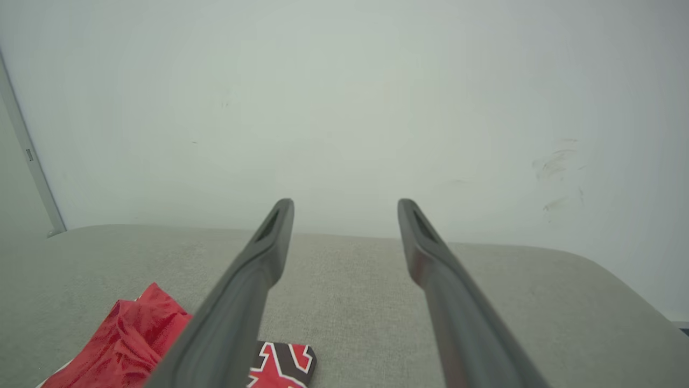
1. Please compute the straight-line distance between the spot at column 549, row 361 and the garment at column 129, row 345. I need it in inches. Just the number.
15.3
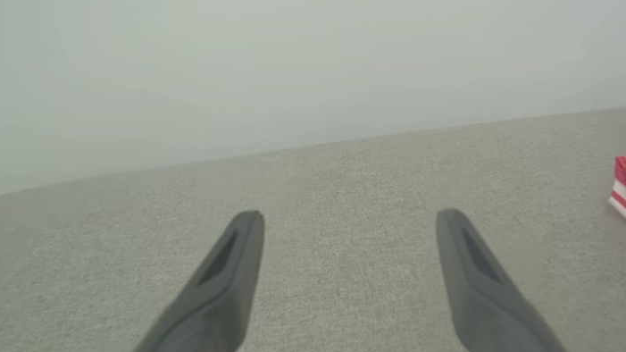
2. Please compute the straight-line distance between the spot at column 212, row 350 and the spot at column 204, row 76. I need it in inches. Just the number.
21.7
